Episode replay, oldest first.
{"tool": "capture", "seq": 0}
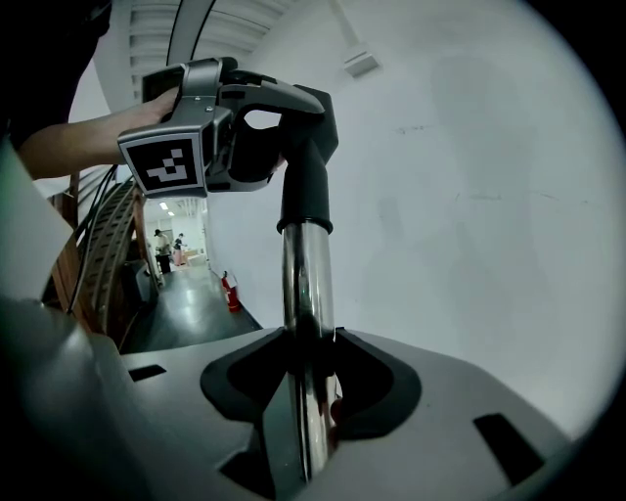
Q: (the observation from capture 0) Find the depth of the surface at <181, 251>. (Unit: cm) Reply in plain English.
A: The camera depth at the surface at <181, 251> is 344.6 cm.
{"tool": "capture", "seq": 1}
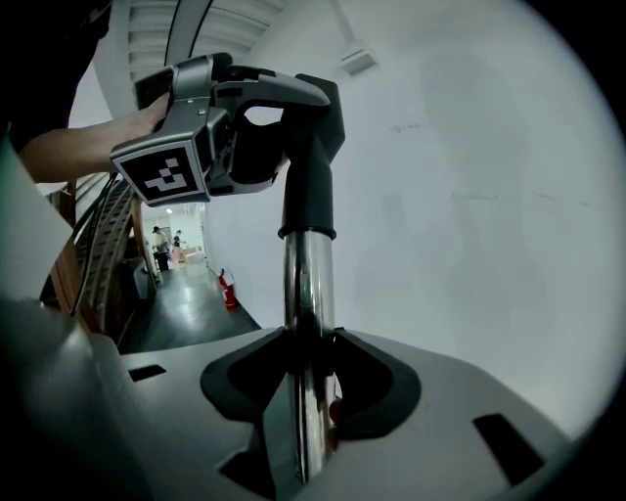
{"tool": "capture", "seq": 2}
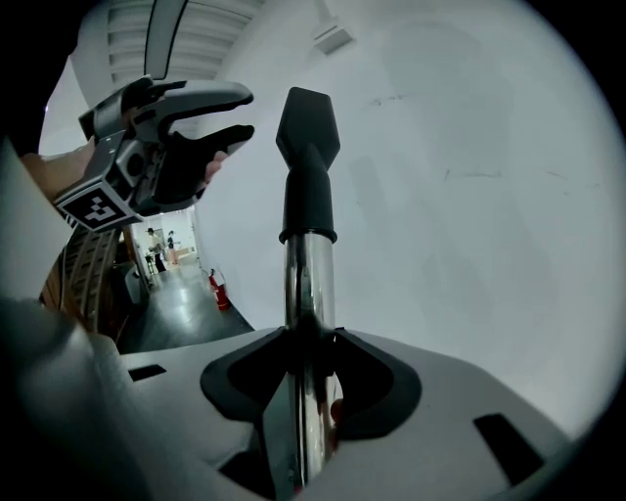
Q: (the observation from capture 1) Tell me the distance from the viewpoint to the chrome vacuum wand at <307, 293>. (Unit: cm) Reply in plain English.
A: The chrome vacuum wand at <307, 293> sits 9.5 cm from the camera.
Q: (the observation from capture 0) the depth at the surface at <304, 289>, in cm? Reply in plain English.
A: The camera sees the surface at <304, 289> at a depth of 9.5 cm.
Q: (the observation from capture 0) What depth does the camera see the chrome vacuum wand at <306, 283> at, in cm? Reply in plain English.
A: Looking through the camera, the chrome vacuum wand at <306, 283> is about 9.5 cm away.
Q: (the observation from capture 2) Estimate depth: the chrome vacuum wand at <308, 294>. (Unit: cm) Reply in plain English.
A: The depth of the chrome vacuum wand at <308, 294> is 9.4 cm.
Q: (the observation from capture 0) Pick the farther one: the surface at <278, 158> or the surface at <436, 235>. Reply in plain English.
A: Checking the surface at <278, 158> against the surface at <436, 235>, the farther from the camera turns out to be the surface at <436, 235>.
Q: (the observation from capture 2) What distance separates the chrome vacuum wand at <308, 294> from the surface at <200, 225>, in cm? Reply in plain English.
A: Straight-line distance, the chrome vacuum wand at <308, 294> to the surface at <200, 225>: 256.8 cm.
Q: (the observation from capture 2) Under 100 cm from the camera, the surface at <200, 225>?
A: No
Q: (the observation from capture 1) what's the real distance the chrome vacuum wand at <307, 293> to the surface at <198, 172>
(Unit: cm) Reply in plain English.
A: The segment joining the chrome vacuum wand at <307, 293> and the surface at <198, 172> has a length of 11.6 cm.
